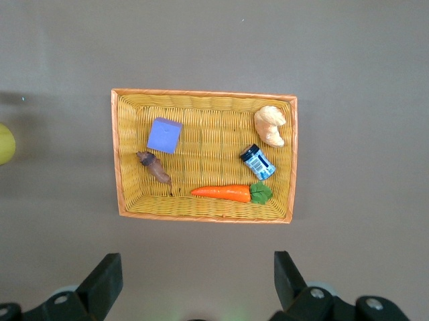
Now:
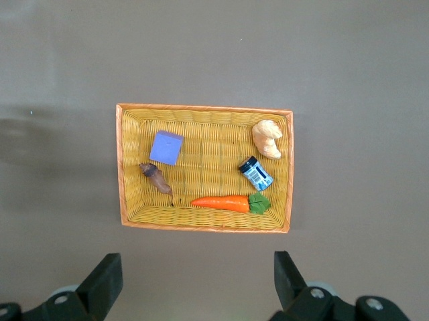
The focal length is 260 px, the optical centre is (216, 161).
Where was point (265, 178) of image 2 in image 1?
[268, 167]
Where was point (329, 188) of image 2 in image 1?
[333, 178]
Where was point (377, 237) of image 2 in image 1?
[382, 227]
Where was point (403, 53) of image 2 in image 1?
[416, 34]
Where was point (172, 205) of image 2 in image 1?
[171, 195]
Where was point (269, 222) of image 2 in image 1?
[271, 212]
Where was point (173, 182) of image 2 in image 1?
[172, 171]
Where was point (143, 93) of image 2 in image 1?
[139, 78]
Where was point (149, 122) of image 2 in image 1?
[146, 108]
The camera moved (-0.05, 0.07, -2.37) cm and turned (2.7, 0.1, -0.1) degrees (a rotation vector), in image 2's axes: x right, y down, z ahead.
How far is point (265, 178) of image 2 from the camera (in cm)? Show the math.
Same point in image 1: (268, 167)
Lens distortion: small
Corrected for the turn = (268, 167) rotated by (-2.7, -0.1, 0.1) degrees = (268, 179)
Parallax in x = 268 - 265 = 3 px, too small to triangulate
Depth by eye ~ 60.8 cm
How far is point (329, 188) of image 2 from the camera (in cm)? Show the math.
Same point in image 1: (333, 178)
Lens distortion: small
Corrected for the turn = (333, 178) rotated by (-2.7, -0.1, 0.1) degrees = (333, 191)
Parallax in x = 333 - 329 = 4 px, too small to triangulate
Depth by eye ~ 65.2 cm
